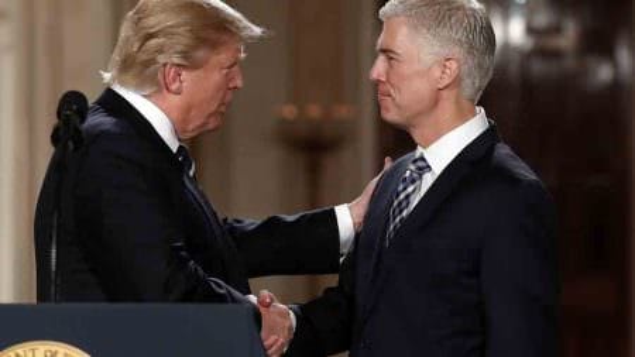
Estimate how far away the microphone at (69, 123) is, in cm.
954.3
